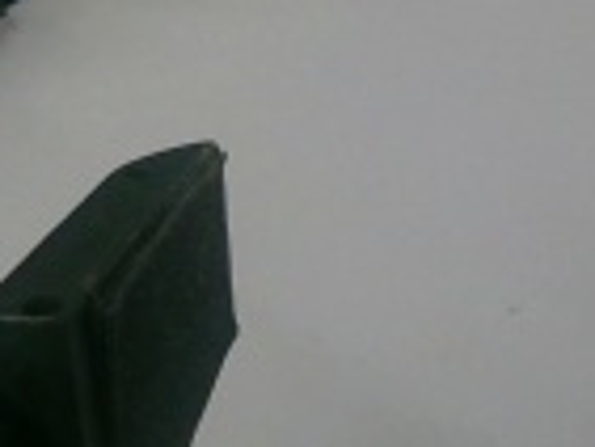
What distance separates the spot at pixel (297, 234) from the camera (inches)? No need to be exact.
9
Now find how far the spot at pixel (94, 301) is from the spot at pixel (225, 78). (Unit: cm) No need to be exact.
21
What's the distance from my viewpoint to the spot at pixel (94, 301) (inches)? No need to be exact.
3
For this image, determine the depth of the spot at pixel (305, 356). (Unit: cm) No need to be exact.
19
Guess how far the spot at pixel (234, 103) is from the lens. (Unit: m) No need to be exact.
0.26
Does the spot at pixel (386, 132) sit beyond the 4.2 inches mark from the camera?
Yes.
